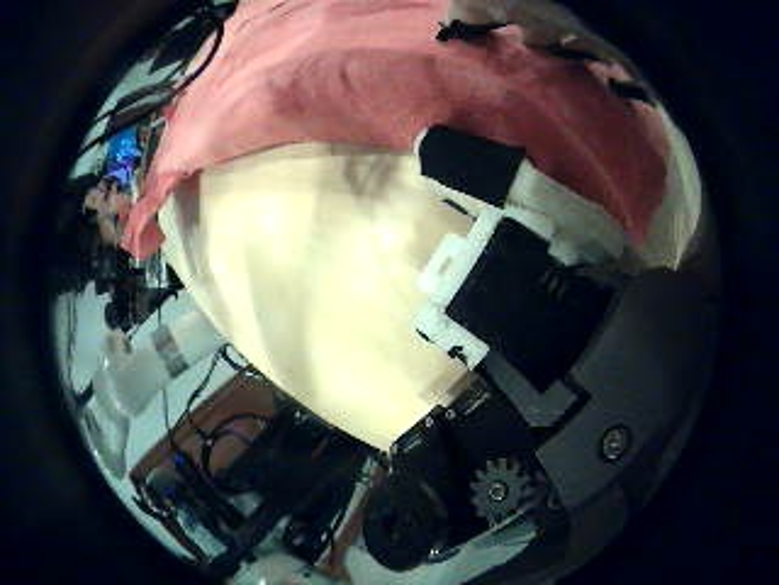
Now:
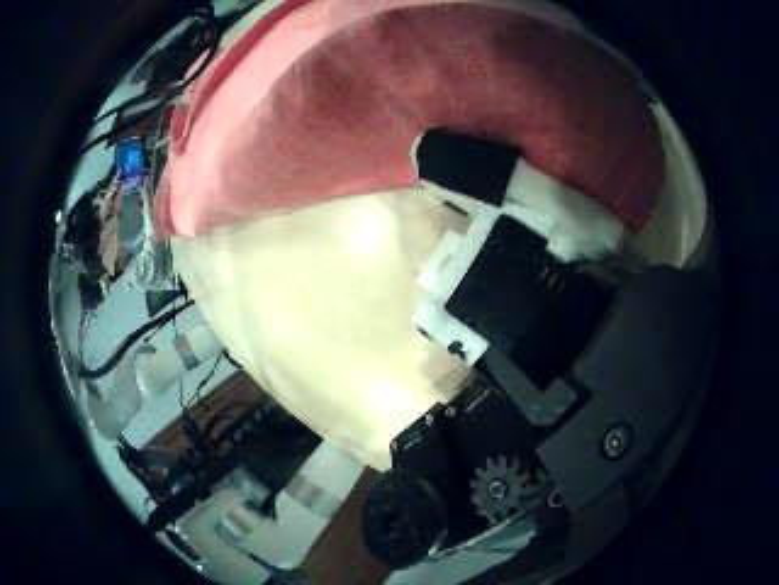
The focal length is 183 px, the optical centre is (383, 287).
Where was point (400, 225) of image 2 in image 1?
moved
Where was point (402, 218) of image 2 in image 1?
moved
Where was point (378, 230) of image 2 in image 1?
moved
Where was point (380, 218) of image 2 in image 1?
moved
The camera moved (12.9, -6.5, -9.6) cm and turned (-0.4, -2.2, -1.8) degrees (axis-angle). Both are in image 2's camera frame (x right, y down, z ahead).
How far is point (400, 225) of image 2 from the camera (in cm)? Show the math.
In image 1: it moved, so can't triangulate
Depth ≈ 7.2 cm
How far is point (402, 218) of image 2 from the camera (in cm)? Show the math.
In image 1: it moved, so can't triangulate
Depth ≈ 7.0 cm
